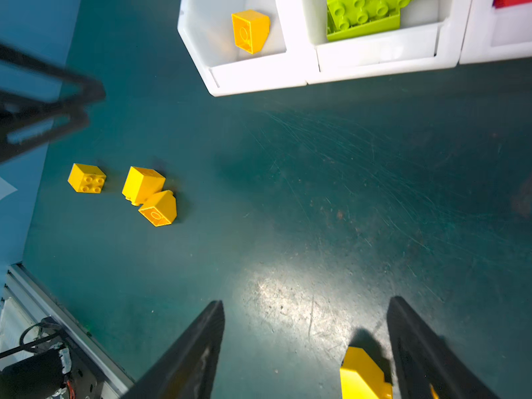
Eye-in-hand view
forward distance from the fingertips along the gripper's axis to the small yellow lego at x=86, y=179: 0.263 metres
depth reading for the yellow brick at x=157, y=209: 0.290 metres
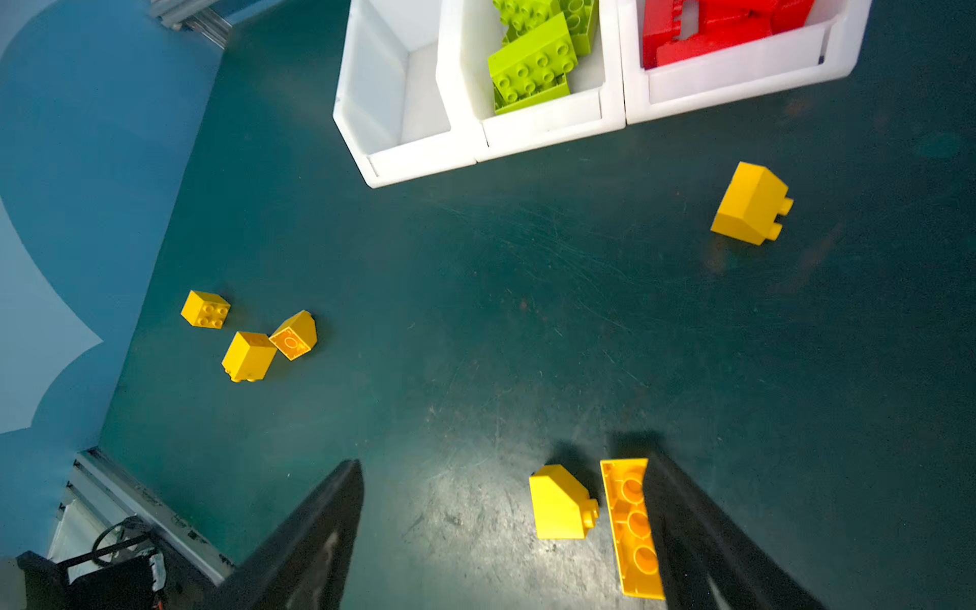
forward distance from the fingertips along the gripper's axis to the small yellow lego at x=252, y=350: 0.242 metres
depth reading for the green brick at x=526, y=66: 0.265 metres
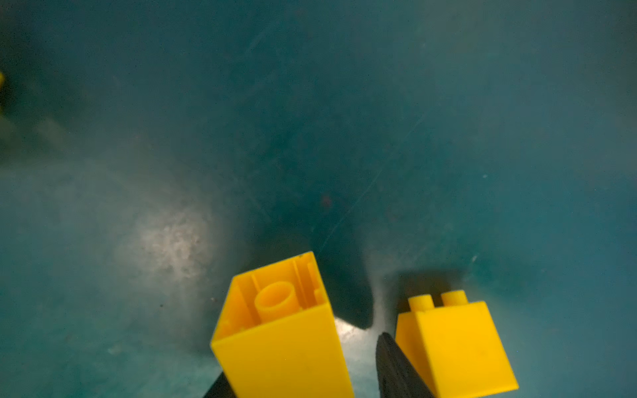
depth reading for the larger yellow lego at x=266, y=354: 0.058 metres
